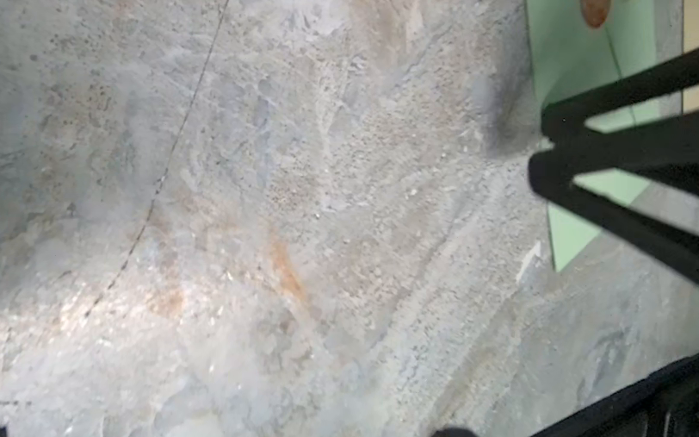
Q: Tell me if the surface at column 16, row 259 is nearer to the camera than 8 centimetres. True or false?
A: False
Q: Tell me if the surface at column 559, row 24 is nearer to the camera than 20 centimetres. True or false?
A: False
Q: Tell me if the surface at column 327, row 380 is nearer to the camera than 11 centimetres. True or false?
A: False
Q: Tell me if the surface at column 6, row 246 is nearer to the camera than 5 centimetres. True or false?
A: False
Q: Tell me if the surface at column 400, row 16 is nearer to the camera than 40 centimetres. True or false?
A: True
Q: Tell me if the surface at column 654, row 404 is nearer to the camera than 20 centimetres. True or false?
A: False
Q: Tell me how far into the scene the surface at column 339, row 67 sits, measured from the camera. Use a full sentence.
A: The surface at column 339, row 67 lies at roughly 18.5 centimetres from the camera.
